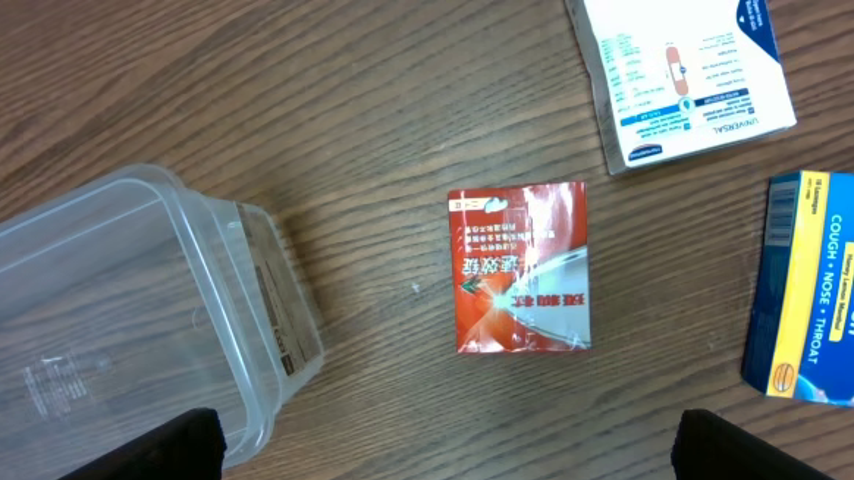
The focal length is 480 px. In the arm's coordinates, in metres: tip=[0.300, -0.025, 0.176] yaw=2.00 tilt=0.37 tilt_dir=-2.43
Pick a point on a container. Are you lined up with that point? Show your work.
Container: at (147, 323)
Spot straight below the gripper: (475, 307)
Error right in the picture ≈ -0.216 m
Error up in the picture ≈ -0.022 m
Picture right, in the arm's axes = (cos(yaw), sin(yaw)) = (cos(2.00), sin(2.00)) = (-0.416, 0.909)
Picture up, in the arm's axes = (-sin(yaw), cos(yaw)) = (-0.909, -0.416)
Move = error right * picture right + error up * picture up = -0.216 * (-0.416, 0.909) + (-0.022) * (-0.909, -0.416) = (0.110, -0.187) m
Goal = tip + move = (0.300, -0.025) + (0.110, -0.187) = (0.410, -0.212) m
Length of the move = sqrt(0.110^2 + (-0.187)^2) = 0.217 m
Lined up (within 0.02 m)? 0.217 >= 0.02, so no
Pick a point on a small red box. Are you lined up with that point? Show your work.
Small red box: at (515, 225)
Spot straight below the gripper: (475, 307)
Error right in the picture ≈ 0.020 m
Error up in the picture ≈ 0.042 m
Picture right, in the arm's axes = (cos(yaw), sin(yaw)) = (cos(2.00), sin(2.00)) = (-0.416, 0.909)
Picture up, in the arm's axes = (-sin(yaw), cos(yaw)) = (-0.909, -0.416)
Move = error right * picture right + error up * picture up = 0.020 * (-0.416, 0.909) + 0.042 * (-0.909, -0.416) = (-0.046, 0.001) m
Goal = tip + move = (0.300, -0.025) + (-0.046, 0.001) = (0.254, -0.024) m
Length of the move = sqrt((-0.046)^2 + 0.001^2) = 0.046 m
Lined up (within 0.02 m)? 0.046 >= 0.02, so no
